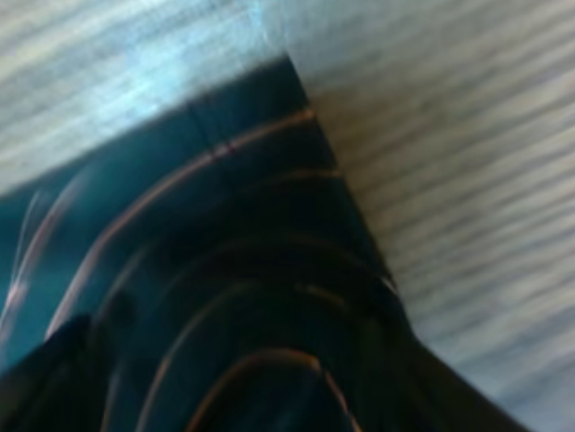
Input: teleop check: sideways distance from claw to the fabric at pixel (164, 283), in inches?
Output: It comes to 0.5 inches to the left.
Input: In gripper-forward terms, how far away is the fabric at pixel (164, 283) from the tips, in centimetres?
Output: 1.6 centimetres more.
